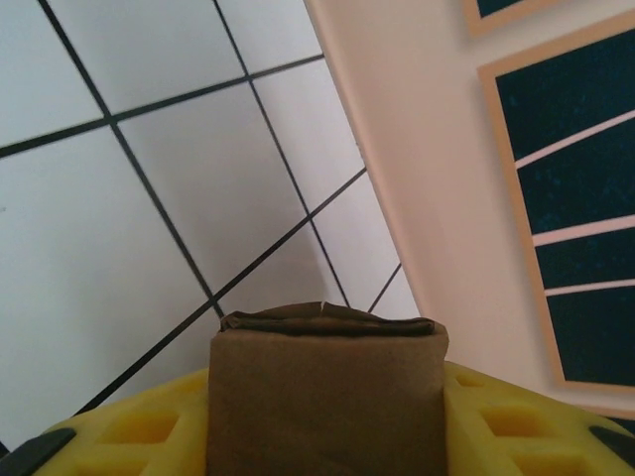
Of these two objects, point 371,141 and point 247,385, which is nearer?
point 247,385

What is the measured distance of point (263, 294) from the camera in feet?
0.778

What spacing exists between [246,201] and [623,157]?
27.1 centimetres

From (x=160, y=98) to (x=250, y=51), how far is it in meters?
0.083

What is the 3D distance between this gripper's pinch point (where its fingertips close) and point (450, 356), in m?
0.394

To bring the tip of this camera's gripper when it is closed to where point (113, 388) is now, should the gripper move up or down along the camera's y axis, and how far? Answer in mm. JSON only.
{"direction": "down", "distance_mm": 27}

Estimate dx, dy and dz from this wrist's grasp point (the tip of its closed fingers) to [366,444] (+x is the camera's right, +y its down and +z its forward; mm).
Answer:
(8, 5, -17)

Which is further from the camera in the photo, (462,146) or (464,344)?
(464,344)

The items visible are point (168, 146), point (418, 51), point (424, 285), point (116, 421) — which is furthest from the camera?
point (424, 285)

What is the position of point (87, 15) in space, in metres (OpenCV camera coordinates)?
(-0.103, -0.101, 0.173)

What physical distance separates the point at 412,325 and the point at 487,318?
358mm

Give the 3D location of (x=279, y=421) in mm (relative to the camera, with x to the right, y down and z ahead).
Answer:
(-7, 35, 76)

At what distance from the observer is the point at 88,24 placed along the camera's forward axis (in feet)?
0.568

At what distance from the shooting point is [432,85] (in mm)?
320

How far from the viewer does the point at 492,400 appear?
7.1 centimetres

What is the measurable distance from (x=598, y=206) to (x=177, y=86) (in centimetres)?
31.6

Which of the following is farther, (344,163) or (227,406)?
(344,163)

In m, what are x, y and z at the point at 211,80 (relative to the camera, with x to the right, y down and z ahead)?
(-0.061, -0.093, 0.224)

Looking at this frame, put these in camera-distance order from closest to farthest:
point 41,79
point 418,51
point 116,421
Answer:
1. point 116,421
2. point 41,79
3. point 418,51

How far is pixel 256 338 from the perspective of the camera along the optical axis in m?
0.078

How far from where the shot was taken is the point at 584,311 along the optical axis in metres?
0.350

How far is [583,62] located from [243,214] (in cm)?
25.3

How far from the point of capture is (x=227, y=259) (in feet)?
0.718

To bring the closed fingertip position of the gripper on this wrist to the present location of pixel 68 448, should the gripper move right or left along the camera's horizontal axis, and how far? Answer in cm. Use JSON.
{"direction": "left", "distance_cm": 4.0}

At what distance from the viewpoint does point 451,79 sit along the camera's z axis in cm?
31.1

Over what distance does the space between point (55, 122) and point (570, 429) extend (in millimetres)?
193

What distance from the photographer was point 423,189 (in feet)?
1.205
